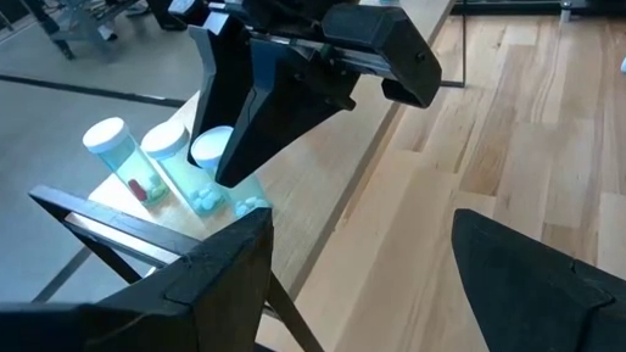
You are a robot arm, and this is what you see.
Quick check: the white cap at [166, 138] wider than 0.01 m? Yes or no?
Yes
